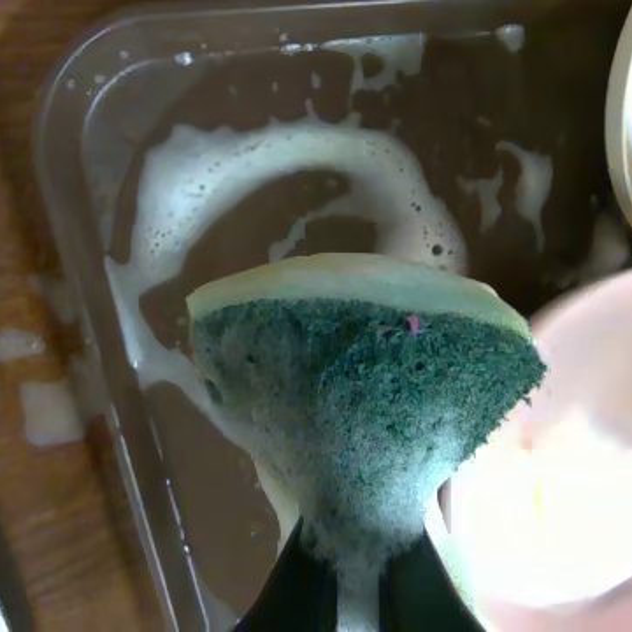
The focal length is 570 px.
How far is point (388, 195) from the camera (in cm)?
24.4
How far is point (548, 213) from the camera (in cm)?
27.6
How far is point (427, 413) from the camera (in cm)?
8.1
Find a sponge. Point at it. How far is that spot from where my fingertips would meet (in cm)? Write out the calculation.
Where the fingertips would meet: pixel (358, 519), depth ≈ 9.5 cm
Sponge: pixel (364, 380), depth ≈ 7.9 cm
Ahead = object depth - fingertip depth = 7.9 - 9.5 = -1.6 cm
Right of the fingertips ≈ 0.1 cm
Down from the fingertips ≈ -2.5 cm
Straight-line distance = √(ahead² + right² + down²) = √((-1.6)² + 0.1² + (-2.5)²) = 3.0 cm
